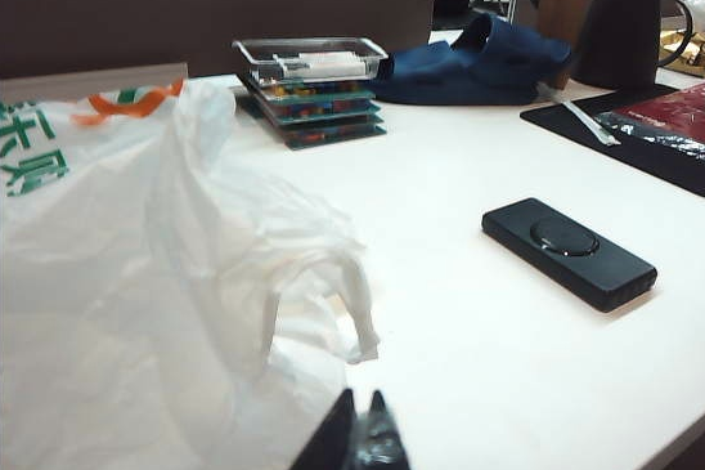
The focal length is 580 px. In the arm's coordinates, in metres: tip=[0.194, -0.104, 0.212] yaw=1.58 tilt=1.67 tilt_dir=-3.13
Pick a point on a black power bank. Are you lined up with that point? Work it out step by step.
Black power bank: pixel (596, 269)
Where the gripper would land if lowered straight down: below the picture
Gap right in the picture ≈ 0.150 m
Gap up in the picture ≈ 0.324 m
Picture right, in the arm's axes = (cos(yaw), sin(yaw)) = (cos(1.58), sin(1.58)) = (-0.009, 1.000)
Picture up, in the arm's axes = (-sin(yaw), cos(yaw)) = (-1.000, -0.009)
Move = gap right × picture right + gap up × picture up = 0.150 × (-0.009, 1.000) + 0.324 × (-1.000, -0.009) = (-0.325, 0.147) m
Target = tip + move = (0.194, -0.104) + (-0.325, 0.147) = (-0.131, 0.043) m
Distance to move = √((-0.325)² + 0.147²) = 0.357 m
Lined up (within 0.02 m)? 0.357 ≥ 0.02, so no
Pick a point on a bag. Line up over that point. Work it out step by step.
Bag: pixel (173, 350)
Where the gripper would land if lowered straight down: below the picture
Gap right in the picture ≈ -0.101 m
Gap up in the picture ≈ 0.140 m
Picture right, in the arm's axes = (cos(yaw), sin(yaw)) = (cos(1.58), sin(1.58)) = (-0.009, 1.000)
Picture up, in the arm's axes = (-sin(yaw), cos(yaw)) = (-1.000, -0.009)
Move = gap right × picture right + gap up × picture up = -0.101 × (-0.009, 1.000) + 0.140 × (-1.000, -0.009) = (-0.139, -0.102) m
Target = tip + move = (0.194, -0.104) + (-0.139, -0.102) = (0.055, -0.206) m
Distance to move = √((-0.139)² + (-0.102)²) = 0.172 m
Lined up to begin with (within 0.02 m)? 0.172 ≥ 0.02, so no
